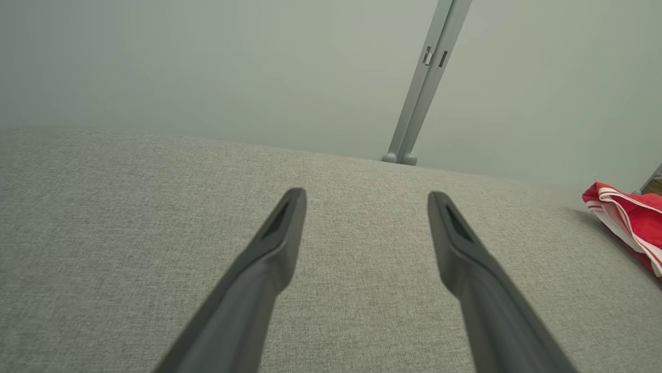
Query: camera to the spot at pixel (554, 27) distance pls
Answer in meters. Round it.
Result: 0.59m
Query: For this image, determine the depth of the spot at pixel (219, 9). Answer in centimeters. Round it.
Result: 50cm
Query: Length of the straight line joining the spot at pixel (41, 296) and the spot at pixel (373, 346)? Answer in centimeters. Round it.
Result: 20cm
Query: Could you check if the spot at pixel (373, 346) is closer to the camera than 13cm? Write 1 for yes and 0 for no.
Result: 0
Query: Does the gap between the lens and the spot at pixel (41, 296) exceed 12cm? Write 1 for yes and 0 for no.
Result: 1
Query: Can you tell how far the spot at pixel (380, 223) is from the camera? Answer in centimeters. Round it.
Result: 30cm
